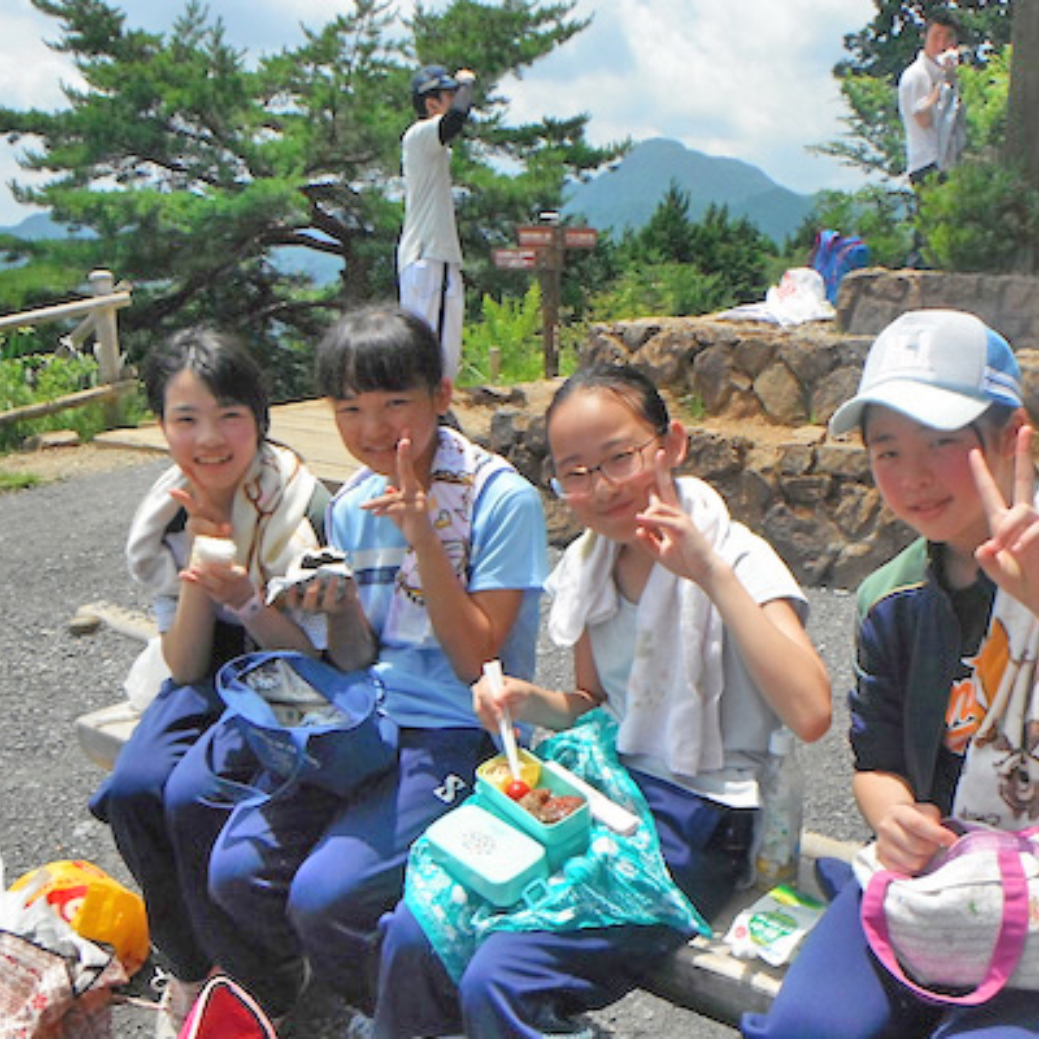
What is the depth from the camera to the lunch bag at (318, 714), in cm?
202.5
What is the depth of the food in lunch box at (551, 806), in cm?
176.7
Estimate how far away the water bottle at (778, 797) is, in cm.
190.4
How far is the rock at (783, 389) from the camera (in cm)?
569.5
